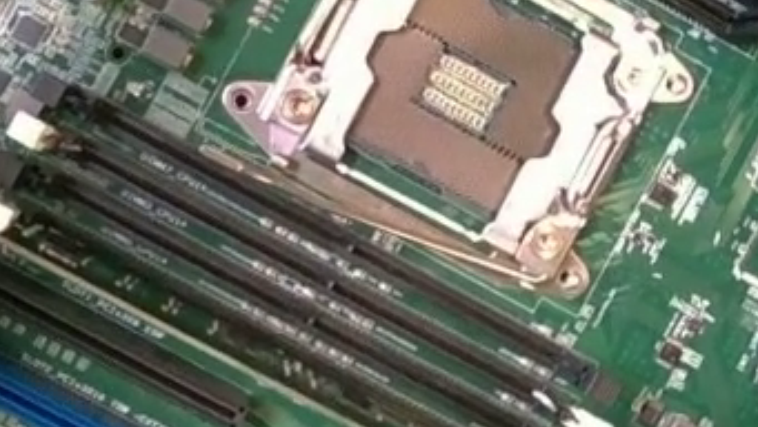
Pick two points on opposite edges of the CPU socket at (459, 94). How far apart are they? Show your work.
Actual size ≈ 8.4 cm
Endpoints: (312, 14), (610, 177)
Size in pixels = √((610 - 312)² + (177 - 14)²) = 340 px
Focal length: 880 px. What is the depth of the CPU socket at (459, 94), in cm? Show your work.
Depth = focal length × actual size / size in pixels = 880 × 8.4 / 340 = 21.7 cm
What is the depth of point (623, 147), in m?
0.216
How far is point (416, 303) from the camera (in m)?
0.219
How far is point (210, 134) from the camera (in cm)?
21.7
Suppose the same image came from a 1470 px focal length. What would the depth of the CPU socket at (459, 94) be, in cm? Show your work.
Depth = focal length × actual size / size in pixels = 1470 × 8.4 / 340 = 36.3 cm
